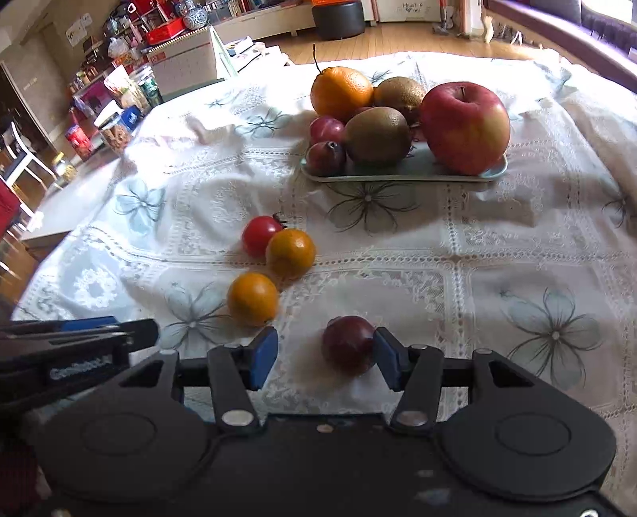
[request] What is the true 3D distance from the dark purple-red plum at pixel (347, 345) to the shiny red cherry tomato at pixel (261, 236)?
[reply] 11.8 centimeters.
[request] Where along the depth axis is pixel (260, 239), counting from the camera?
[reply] 23.7 centimeters.
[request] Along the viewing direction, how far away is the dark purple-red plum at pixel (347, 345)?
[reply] 16.7 centimeters.
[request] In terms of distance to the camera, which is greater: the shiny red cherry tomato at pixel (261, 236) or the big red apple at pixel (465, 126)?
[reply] The shiny red cherry tomato.
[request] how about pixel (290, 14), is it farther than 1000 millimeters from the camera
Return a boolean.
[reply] True
